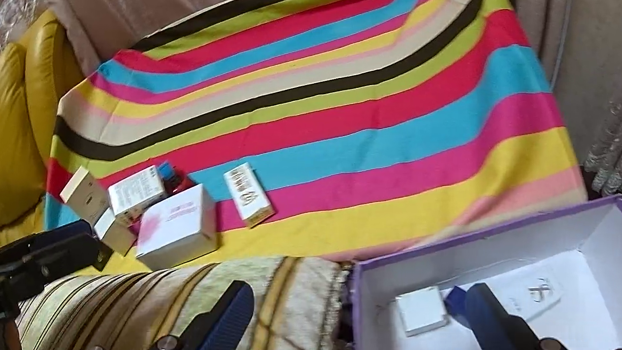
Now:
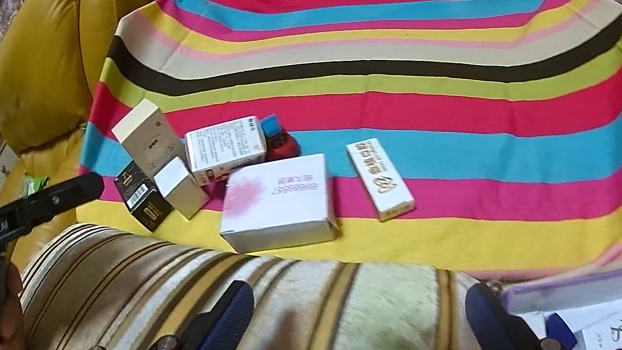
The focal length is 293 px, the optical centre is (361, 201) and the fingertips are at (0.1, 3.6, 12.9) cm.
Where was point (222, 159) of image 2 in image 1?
[133, 202]
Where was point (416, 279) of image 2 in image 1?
[259, 264]
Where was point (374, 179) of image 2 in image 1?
[241, 195]
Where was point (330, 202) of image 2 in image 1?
[207, 220]
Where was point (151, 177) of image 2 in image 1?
[92, 227]
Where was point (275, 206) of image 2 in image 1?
[169, 229]
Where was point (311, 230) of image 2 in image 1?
[195, 244]
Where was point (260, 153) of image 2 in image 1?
[160, 193]
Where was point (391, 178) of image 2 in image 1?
[254, 191]
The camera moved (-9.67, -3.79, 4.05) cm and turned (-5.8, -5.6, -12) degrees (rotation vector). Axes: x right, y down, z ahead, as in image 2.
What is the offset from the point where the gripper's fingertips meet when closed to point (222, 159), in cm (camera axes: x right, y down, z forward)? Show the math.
In image 1: (133, 202)
Lens distortion: too large to triangulate
Depth by eye ≈ 22.4 cm
Right of the camera ≈ -11.6 cm
Down from the camera ≈ -3.6 cm
From the fingertips = (right, down, depth) − fingertips = (-11.6, -3.6, 22.4) − (0.1, 3.6, 12.9) = (-11.7, -7.2, 9.5) cm
Would the fingertips close on that exact spot? no
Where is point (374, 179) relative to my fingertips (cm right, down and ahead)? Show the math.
In image 1: (241, 195)
Lens distortion: too large to triangulate
Depth by eye ≈ 24.2 cm
Right of the camera = (x − centre x) × depth ÷ focal length = (374 − 361) × 24.2 ÷ 293 = 1.1 cm
Down from the camera = (y − centre y) × depth ÷ focal length = (179 − 201) × 24.2 ÷ 293 = -1.8 cm
From the fingertips = (right, down, depth) − fingertips = (1.1, -1.8, 24.2) − (0.1, 3.6, 12.9) = (1.0, -5.4, 11.3) cm
Would the fingertips close on that exact spot? no
